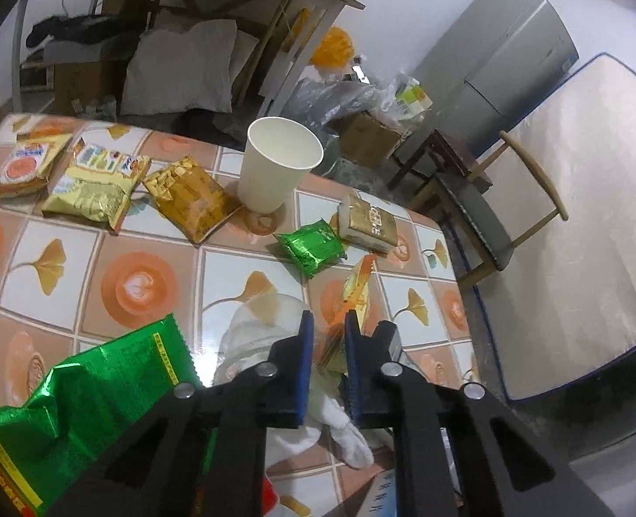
the spot at pixel (348, 447) observed depth: 174 millimetres
the spot at pixel (183, 234) observed depth: 220 millimetres
the spot at pixel (133, 283) observed depth: 176 millimetres
the spot at pixel (120, 146) observed depth: 225 millimetres
the spot at pixel (281, 391) observed depth: 71 millimetres
